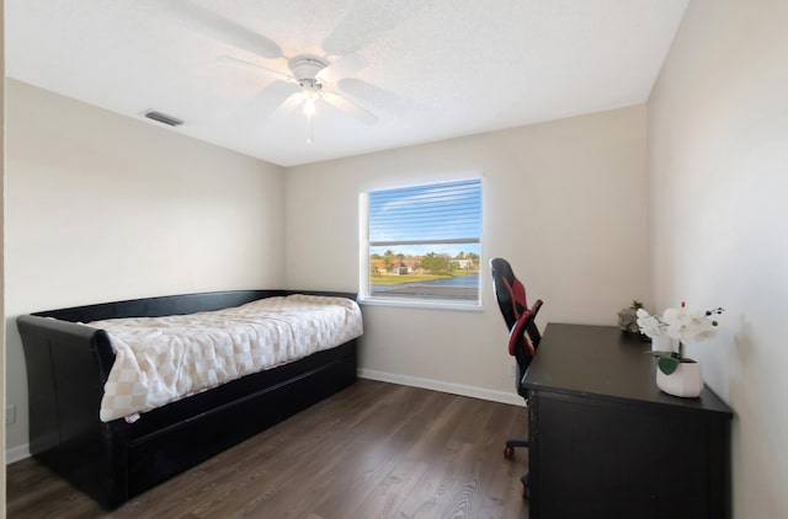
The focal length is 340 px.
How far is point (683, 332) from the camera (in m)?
1.14
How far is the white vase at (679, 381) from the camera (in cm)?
116.2
